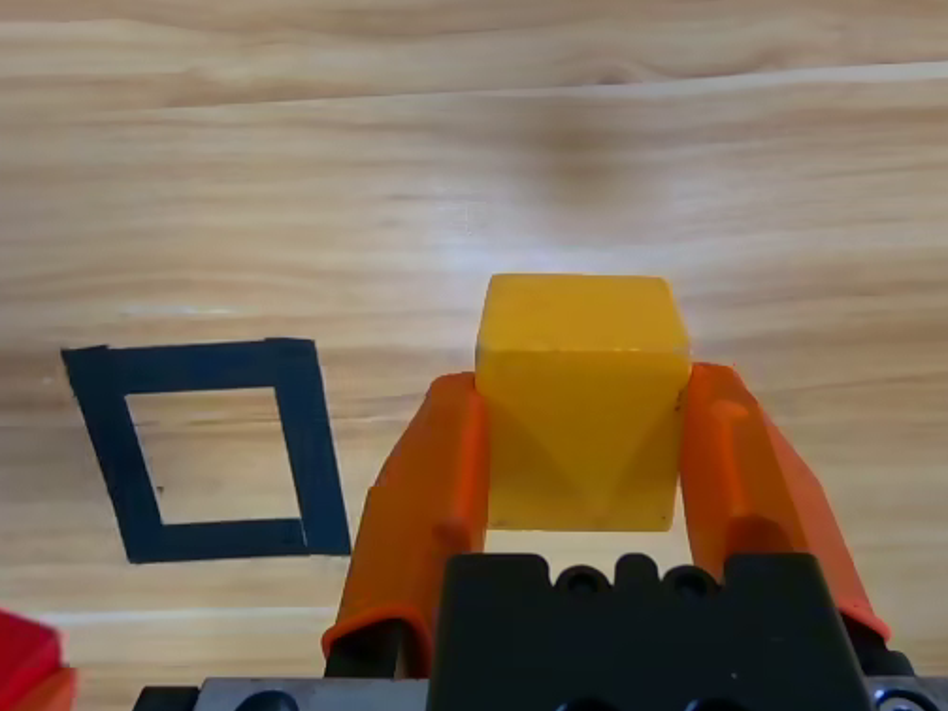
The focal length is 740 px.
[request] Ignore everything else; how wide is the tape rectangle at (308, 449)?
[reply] 10.2 cm, roughly.
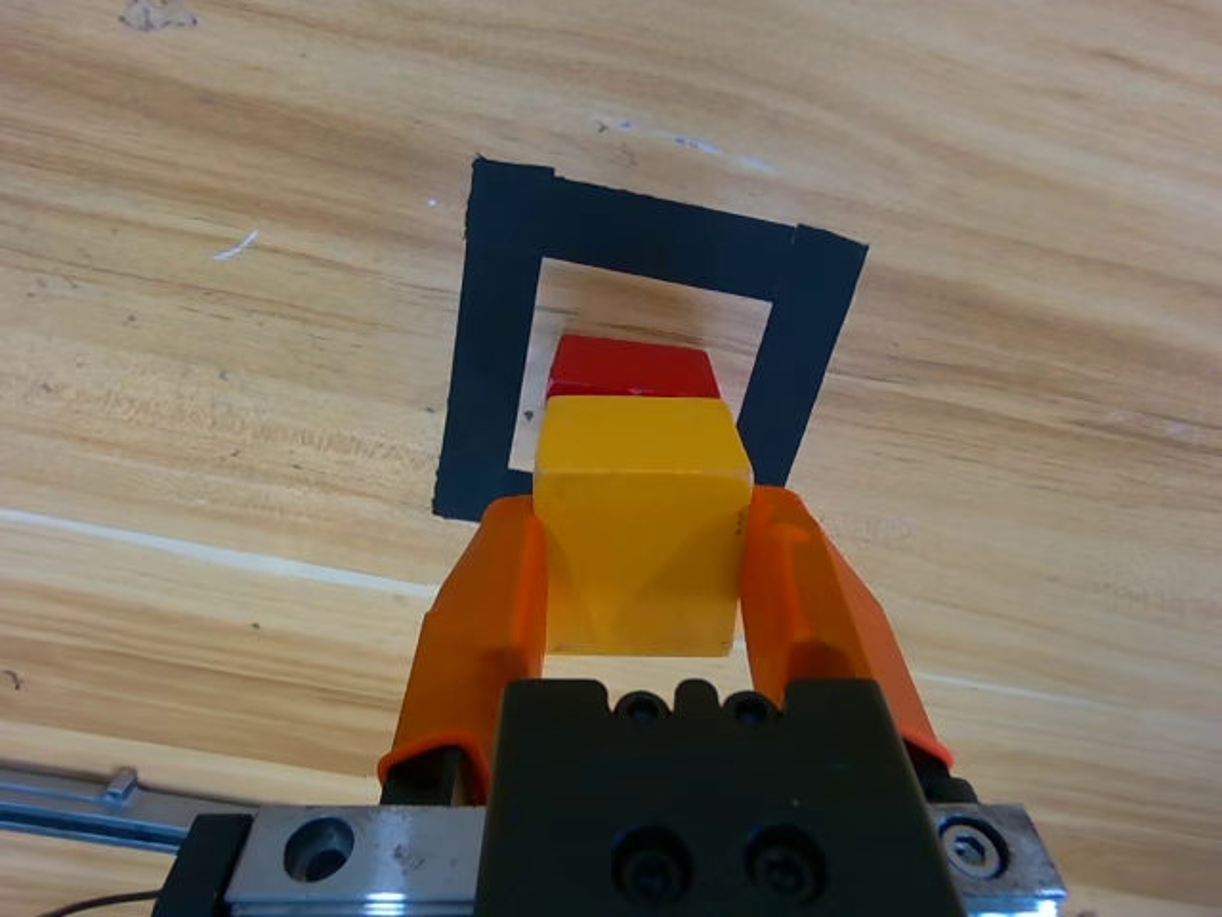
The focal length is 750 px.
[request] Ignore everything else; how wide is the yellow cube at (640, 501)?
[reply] 3.6 cm, roughly.
